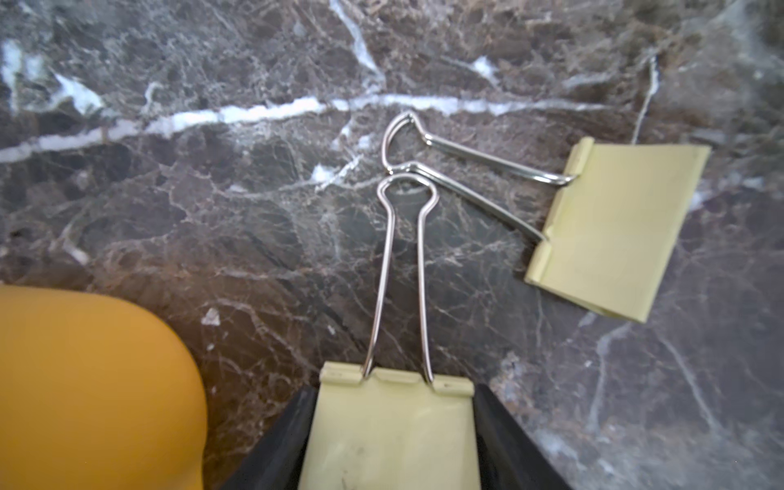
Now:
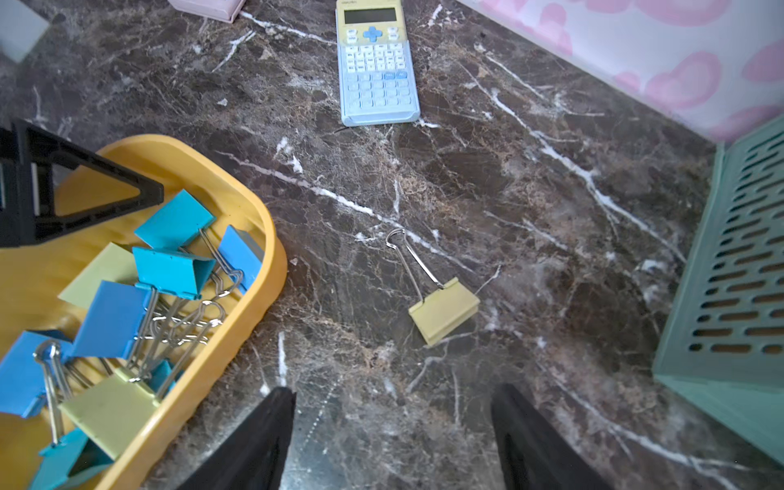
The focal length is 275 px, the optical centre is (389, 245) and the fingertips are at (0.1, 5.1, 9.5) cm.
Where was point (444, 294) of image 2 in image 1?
[583, 190]
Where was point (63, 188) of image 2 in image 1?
out of view
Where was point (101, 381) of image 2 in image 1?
out of view
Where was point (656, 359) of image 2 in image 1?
out of view
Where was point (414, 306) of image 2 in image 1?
[539, 258]
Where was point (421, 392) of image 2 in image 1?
[619, 413]
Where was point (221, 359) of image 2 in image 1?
out of view
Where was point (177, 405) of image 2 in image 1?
out of view
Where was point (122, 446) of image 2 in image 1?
out of view
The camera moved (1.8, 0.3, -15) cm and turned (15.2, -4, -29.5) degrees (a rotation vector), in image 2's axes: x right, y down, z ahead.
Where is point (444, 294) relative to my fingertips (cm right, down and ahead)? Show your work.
Match in image 1: (583, 190)
Lens distortion: small
Corrected for the turn = (583, 190) rotated by (-15.2, 4, 29.5) degrees = (602, 376)
Parallax in x = 602 − 444 = 158 px
Pixels from centre = 602 − 389 = 213 px
Depth = (focal length × move right − pixels from centre × move ahead) ÷ parallax = (275 × 1.8 − 213 × (-15)) ÷ 158 = (495 − (-3195)) ÷ 158 = 3690 ÷ 158 = 23.4 cm
Right of the camera ≈ 4.7 cm
Down from the camera ≈ 3.8 cm
From the fingertips = (right, down, depth) − fingertips = (4.7, 3.8, 23.4) − (0.1, 5.1, 9.5) = (4.6, -1.3, 13.9) cm
If I closed now, would that point be between the fingertips? no
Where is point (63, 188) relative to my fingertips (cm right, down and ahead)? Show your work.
Match in image 1: out of view, so can't triangulate
Estimated depth ≈ 17.7 cm
Right of the camera ≈ -21.0 cm
Down from the camera ≈ -3.4 cm
From the fingertips = (right, down, depth) − fingertips = (-21.0, -3.4, 17.7) − (0.1, 5.1, 9.5) = (-21.1, -8.5, 8.2) cm
If I closed now, would that point be between the fingertips? no
